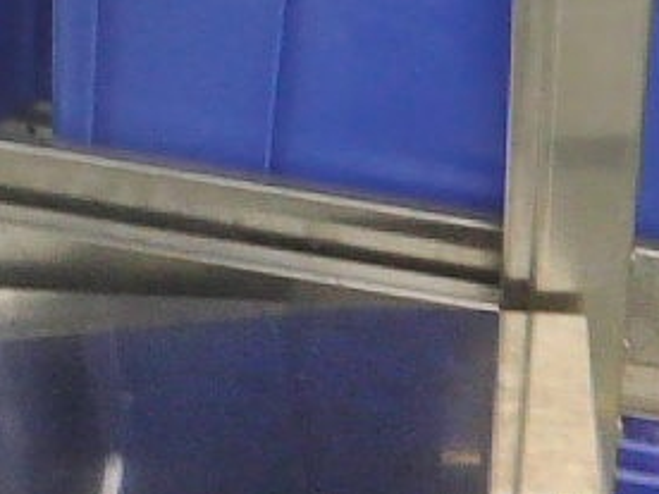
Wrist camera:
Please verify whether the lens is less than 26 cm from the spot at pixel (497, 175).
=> no
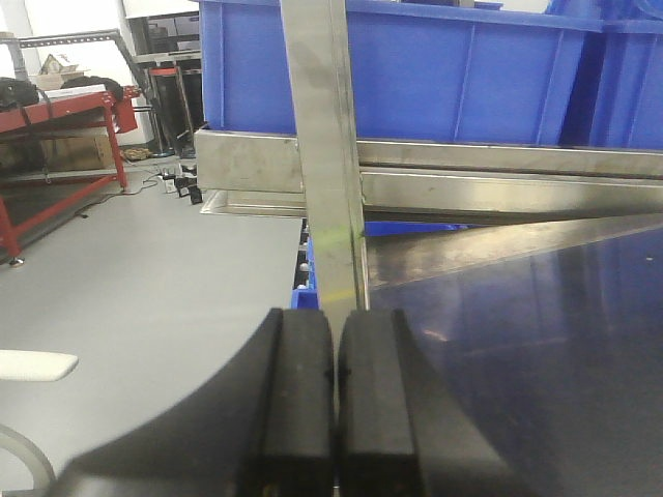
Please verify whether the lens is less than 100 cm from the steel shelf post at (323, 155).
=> yes
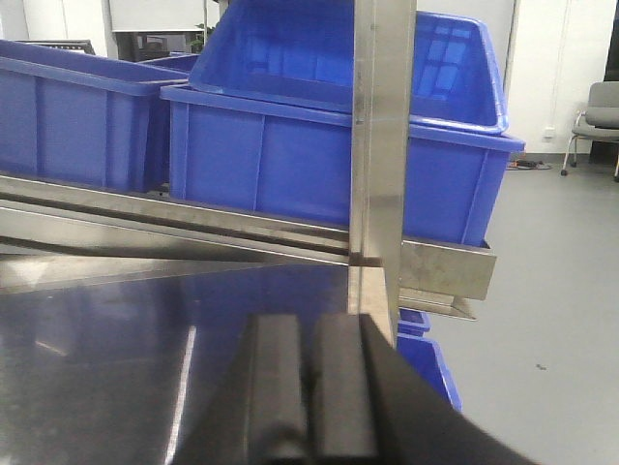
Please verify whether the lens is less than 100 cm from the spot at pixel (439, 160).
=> yes
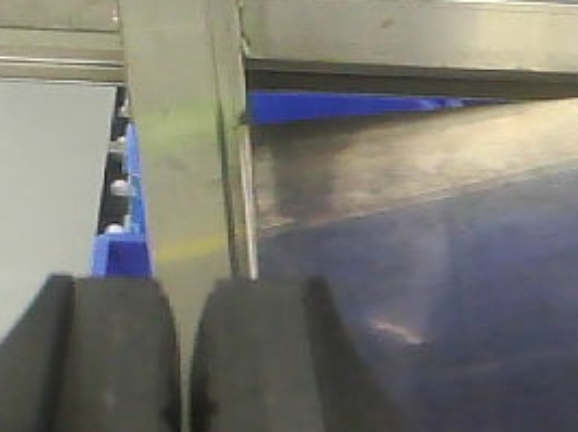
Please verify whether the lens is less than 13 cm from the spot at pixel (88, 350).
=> yes
